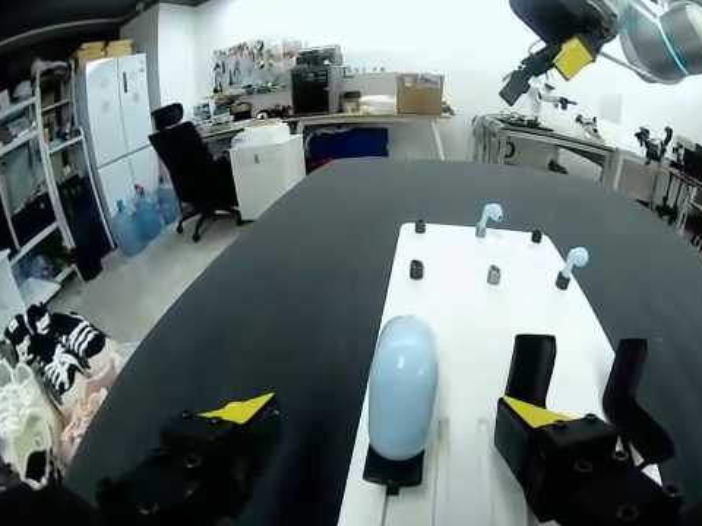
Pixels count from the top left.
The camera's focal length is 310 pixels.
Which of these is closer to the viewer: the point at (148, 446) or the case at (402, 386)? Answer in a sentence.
Pretty sure it's the case at (402, 386).
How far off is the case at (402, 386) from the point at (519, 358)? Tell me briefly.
Around 0.06 m.
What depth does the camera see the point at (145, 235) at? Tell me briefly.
Around 2.32 m.
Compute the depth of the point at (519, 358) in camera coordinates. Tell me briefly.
0.12 m, roughly.
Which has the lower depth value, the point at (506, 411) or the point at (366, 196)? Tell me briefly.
the point at (506, 411)
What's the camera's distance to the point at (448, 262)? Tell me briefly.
Depth: 0.25 m.
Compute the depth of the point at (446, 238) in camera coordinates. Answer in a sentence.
I'd say 0.28 m.
